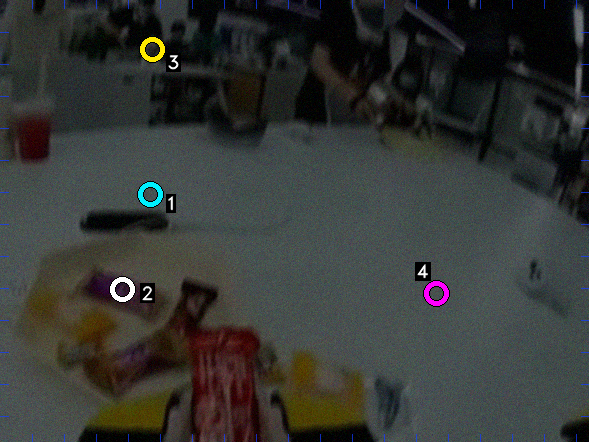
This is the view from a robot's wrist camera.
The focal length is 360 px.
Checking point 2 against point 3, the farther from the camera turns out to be point 3.
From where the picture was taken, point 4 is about 46.6cm away.
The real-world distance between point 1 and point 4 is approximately 46.5cm.
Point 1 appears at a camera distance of 54.2cm.
